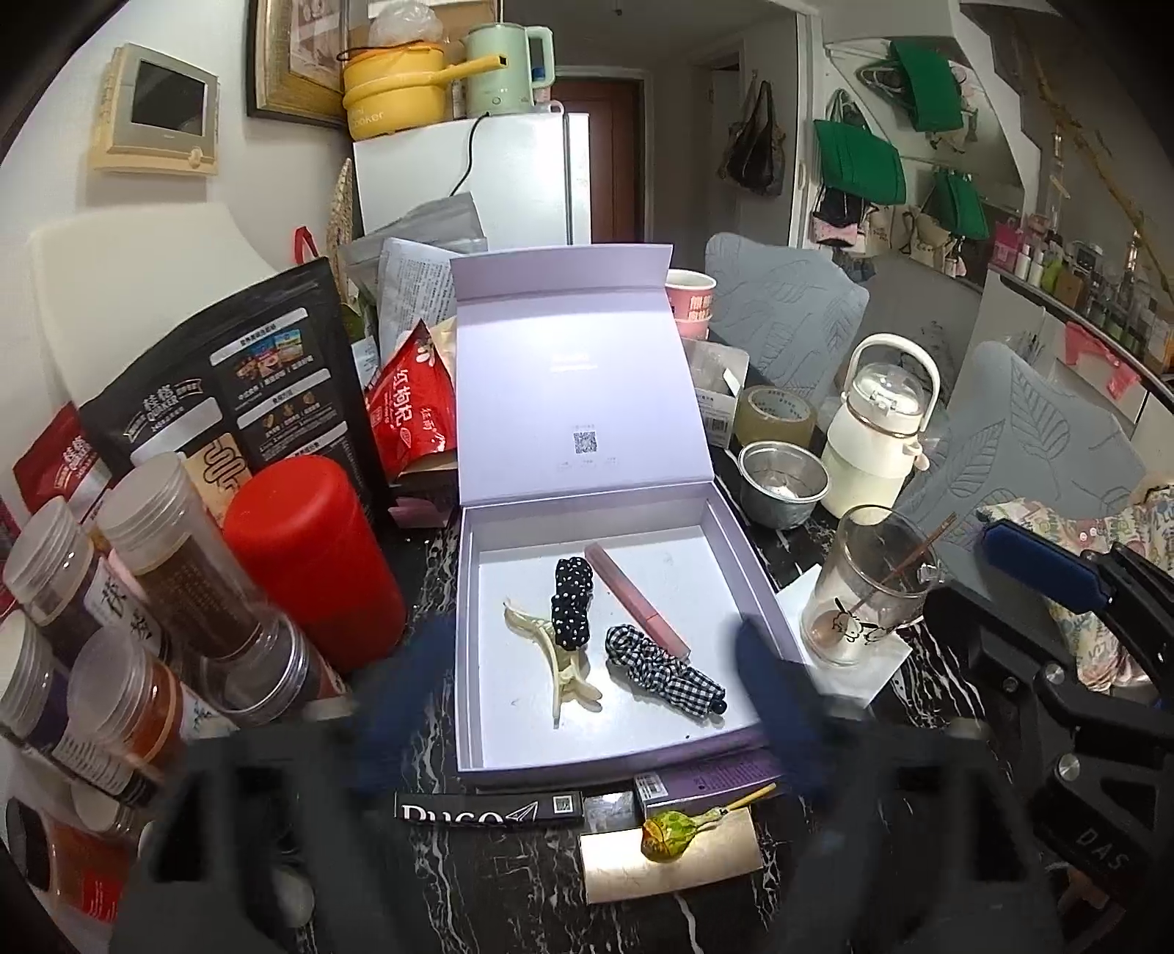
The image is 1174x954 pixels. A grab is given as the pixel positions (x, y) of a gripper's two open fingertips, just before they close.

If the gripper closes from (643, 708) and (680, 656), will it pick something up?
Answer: Yes

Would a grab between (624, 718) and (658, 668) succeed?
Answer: No

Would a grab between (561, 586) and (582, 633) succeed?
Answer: No

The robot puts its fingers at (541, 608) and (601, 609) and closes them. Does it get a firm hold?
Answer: Yes

